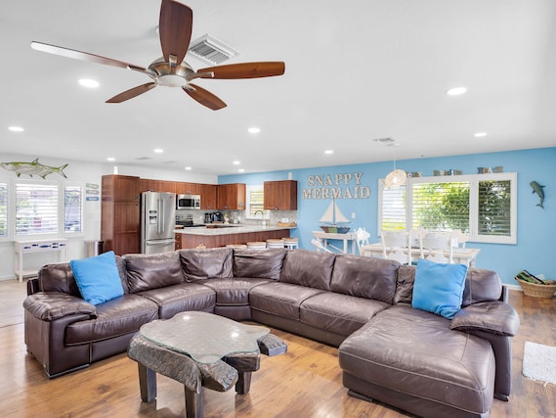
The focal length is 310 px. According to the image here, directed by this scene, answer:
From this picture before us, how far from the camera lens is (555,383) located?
2.59 meters

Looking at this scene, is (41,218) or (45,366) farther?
(41,218)

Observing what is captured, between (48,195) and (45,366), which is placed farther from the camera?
(48,195)

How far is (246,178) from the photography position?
9589 mm

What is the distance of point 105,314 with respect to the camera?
9.13ft

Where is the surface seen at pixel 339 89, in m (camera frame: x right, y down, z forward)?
(0.55, -1.07, 2.82)

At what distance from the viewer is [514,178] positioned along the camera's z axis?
18.3 ft

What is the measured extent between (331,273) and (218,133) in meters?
2.49

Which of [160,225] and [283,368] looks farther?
[160,225]

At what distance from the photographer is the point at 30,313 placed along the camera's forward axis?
8.90 feet

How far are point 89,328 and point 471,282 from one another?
11.2 ft

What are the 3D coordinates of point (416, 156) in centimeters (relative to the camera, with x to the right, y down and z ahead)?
(273, -104, 625)

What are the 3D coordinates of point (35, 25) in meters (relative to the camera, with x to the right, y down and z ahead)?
(-1.42, -1.07, 1.81)

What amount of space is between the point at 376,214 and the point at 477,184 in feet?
6.49

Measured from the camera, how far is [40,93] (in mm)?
2875

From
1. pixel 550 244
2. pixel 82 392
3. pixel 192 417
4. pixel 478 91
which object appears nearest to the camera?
pixel 192 417

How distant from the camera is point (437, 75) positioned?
2.51 m

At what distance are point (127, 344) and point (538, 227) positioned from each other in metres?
6.39

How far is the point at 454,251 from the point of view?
181 inches

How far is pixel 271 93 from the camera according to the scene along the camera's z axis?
2.92 metres

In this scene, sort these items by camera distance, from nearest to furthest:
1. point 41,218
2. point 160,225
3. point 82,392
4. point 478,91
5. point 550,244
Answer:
point 82,392
point 478,91
point 550,244
point 41,218
point 160,225

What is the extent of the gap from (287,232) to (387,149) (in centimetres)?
360

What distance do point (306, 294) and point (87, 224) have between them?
6110mm
